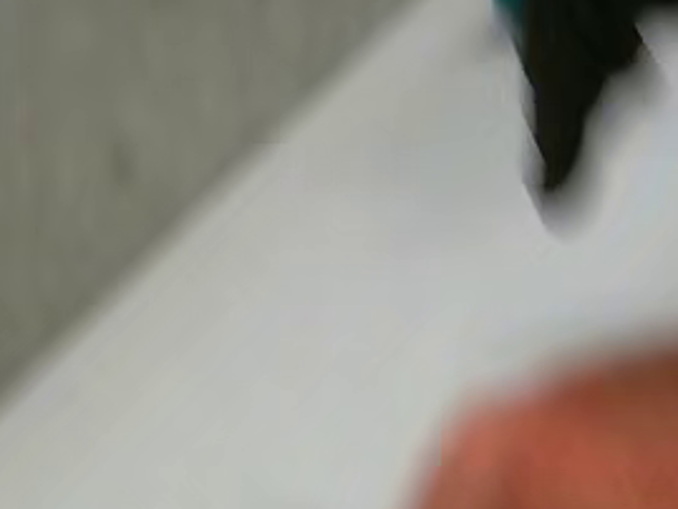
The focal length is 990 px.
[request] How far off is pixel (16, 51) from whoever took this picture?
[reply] 698 mm
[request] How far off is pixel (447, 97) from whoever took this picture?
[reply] 716 mm
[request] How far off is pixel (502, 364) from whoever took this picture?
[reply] 407 mm
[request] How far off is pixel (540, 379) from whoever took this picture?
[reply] 387 mm
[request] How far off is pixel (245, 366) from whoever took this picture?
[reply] 544 mm
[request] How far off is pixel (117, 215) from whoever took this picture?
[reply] 742 mm
